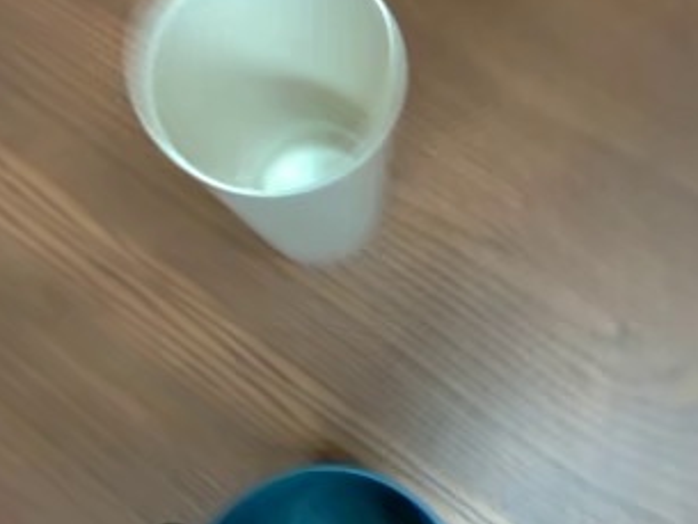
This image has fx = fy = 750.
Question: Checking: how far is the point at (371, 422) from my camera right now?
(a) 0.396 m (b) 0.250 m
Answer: a

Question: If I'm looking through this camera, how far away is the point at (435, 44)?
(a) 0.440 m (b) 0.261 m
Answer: a

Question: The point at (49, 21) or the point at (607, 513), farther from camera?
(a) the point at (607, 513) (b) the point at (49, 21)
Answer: b

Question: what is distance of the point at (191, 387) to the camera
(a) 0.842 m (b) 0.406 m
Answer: b

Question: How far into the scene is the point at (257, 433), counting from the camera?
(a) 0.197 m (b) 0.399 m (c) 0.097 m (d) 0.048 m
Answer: b

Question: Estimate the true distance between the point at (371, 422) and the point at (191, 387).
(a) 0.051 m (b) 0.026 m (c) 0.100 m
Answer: c

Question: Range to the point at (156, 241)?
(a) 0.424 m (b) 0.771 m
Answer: a

